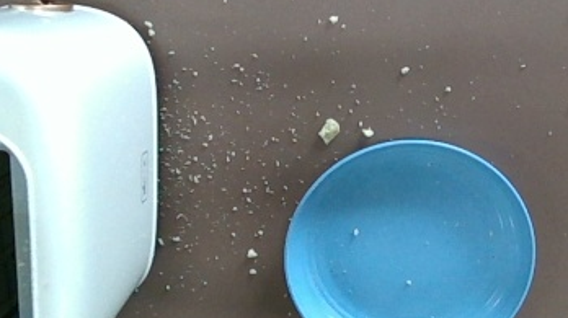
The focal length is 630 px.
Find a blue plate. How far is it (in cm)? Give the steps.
Location: (413, 253)
Edges: (286, 255), (536, 255)
Size in pixels = 536 - 286 = 250 px
True size ~ 19.6 cm
Distance = focal length * true size / size in pixels = 630 * 19.6 / 250 = 49.4 cm
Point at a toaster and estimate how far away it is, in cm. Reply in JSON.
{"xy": [25, 101], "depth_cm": 31.9}
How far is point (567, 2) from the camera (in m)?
0.480
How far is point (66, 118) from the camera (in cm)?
33.5
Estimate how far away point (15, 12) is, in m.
0.388
